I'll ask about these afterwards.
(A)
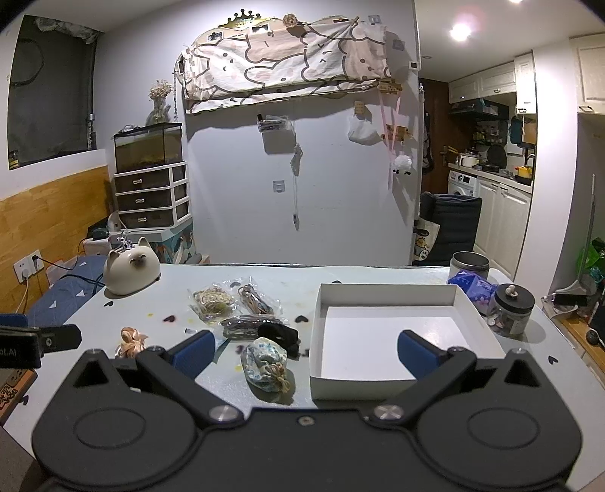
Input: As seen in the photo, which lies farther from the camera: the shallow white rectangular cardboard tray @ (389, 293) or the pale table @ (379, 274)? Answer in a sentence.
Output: Between the shallow white rectangular cardboard tray @ (389, 293) and the pale table @ (379, 274), the greater distance from the camera belongs to the pale table.
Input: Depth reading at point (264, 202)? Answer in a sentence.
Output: Relative to the camera, point (264, 202) sits at a depth of 1.35 m.
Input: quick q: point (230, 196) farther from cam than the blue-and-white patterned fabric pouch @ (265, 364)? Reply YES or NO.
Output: YES
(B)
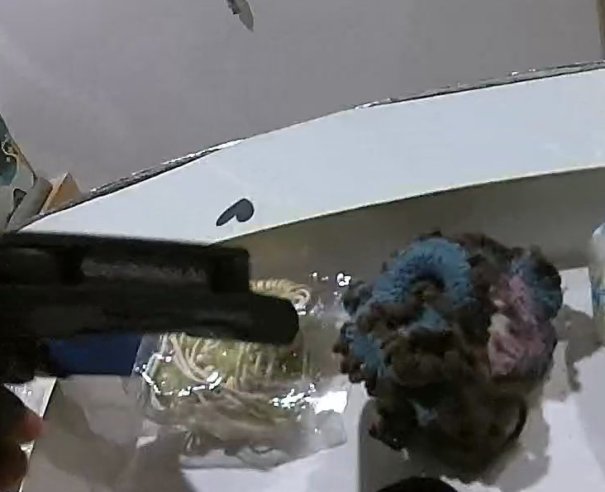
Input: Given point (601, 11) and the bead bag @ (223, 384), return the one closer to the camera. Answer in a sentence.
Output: Looking at point (601, 11) and the bead bag @ (223, 384), the camera sits closer to the bead bag @ (223, 384).
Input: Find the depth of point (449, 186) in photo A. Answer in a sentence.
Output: The range from the camera to point (449, 186) in photo A is 2.96 m.
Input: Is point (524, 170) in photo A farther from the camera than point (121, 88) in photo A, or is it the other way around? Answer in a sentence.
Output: Of point (524, 170) in photo A and point (121, 88) in photo A, the more distant from the viewpoint is point (524, 170) in photo A.
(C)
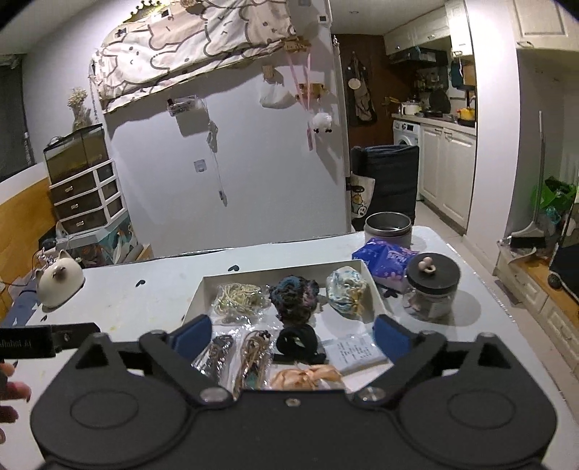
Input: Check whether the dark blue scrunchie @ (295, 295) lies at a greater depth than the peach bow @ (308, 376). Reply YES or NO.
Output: YES
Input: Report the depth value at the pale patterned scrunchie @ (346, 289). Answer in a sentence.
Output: The pale patterned scrunchie @ (346, 289) sits 0.44 m from the camera.
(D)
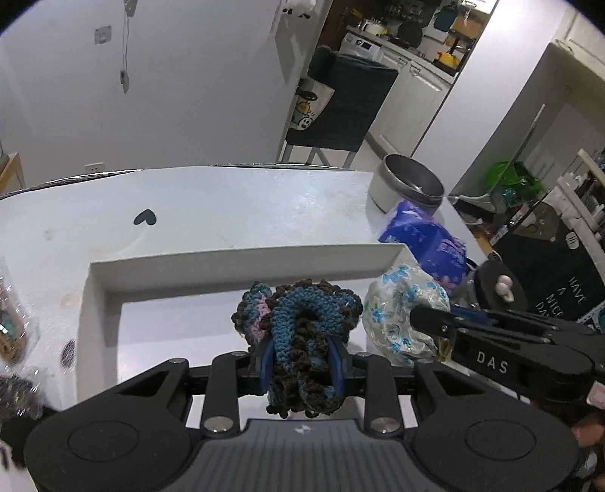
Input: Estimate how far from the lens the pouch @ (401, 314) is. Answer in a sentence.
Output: The pouch @ (401, 314) is at a depth of 0.21 m.
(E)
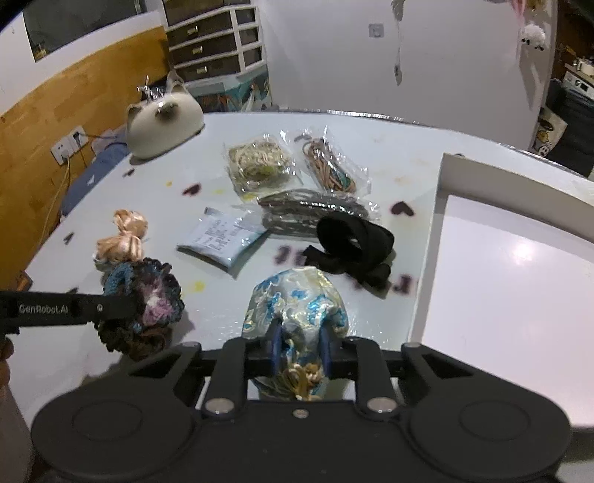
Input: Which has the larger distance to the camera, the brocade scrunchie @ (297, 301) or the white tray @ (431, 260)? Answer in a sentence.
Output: Of the brocade scrunchie @ (297, 301) and the white tray @ (431, 260), the camera is farther from the white tray.
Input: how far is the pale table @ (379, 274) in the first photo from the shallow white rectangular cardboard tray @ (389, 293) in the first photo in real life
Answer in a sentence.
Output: In the real scene, the shallow white rectangular cardboard tray @ (389, 293) in the first photo and the pale table @ (379, 274) in the first photo are separated by 0.15 m, point to point.
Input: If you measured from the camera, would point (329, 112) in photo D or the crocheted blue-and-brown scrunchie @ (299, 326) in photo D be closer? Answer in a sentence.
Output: Between point (329, 112) in photo D and the crocheted blue-and-brown scrunchie @ (299, 326) in photo D, the one that comes first in depth is the crocheted blue-and-brown scrunchie @ (299, 326) in photo D.
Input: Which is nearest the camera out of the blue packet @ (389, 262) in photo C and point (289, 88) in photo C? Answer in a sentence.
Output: Of point (289, 88) in photo C and the blue packet @ (389, 262) in photo C, the one nearer the lens is the blue packet @ (389, 262) in photo C.
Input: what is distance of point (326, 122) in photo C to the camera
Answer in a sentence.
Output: Point (326, 122) in photo C appears at a camera distance of 1.05 m.
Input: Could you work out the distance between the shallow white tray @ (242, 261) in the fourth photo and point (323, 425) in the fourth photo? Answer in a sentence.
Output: Measured point to point, the shallow white tray @ (242, 261) in the fourth photo and point (323, 425) in the fourth photo are 0.20 m apart.
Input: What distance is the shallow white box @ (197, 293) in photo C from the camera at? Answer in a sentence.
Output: From where the picture was taken, the shallow white box @ (197, 293) in photo C is about 0.49 m away.
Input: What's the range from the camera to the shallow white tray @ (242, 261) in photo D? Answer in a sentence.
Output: The shallow white tray @ (242, 261) in photo D has a depth from the camera of 0.25 m.
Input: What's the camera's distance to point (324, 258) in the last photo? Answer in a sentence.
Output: Along the camera's viewing axis, point (324, 258) in the last photo is 0.27 m out.
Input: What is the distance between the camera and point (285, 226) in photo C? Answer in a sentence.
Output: Point (285, 226) in photo C appears at a camera distance of 1.35 m.
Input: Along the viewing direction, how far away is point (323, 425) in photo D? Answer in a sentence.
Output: The depth of point (323, 425) in photo D is 0.06 m.
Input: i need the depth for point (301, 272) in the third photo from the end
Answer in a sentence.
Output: The distance from the camera to point (301, 272) in the third photo from the end is 0.52 m.
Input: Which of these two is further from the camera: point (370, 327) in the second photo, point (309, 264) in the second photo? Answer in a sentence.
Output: As for point (370, 327) in the second photo and point (309, 264) in the second photo, the farther away is point (309, 264) in the second photo.
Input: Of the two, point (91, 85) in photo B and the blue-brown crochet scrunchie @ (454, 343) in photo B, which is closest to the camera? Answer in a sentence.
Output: Checking point (91, 85) in photo B against the blue-brown crochet scrunchie @ (454, 343) in photo B, the one with less depth is the blue-brown crochet scrunchie @ (454, 343) in photo B.
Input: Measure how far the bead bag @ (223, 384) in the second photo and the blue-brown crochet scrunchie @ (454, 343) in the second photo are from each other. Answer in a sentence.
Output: The actual distance between the bead bag @ (223, 384) in the second photo and the blue-brown crochet scrunchie @ (454, 343) in the second photo is close to 0.10 m.
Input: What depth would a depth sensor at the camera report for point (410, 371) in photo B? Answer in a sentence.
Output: The estimated depth of point (410, 371) in photo B from the camera is 0.20 m.
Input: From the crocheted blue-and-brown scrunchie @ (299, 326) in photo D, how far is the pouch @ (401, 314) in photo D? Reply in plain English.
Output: Straight-line distance, the crocheted blue-and-brown scrunchie @ (299, 326) in photo D to the pouch @ (401, 314) in photo D: 0.10 m.
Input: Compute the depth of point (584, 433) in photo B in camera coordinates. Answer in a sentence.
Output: The distance between the lens and point (584, 433) in photo B is 0.21 m.
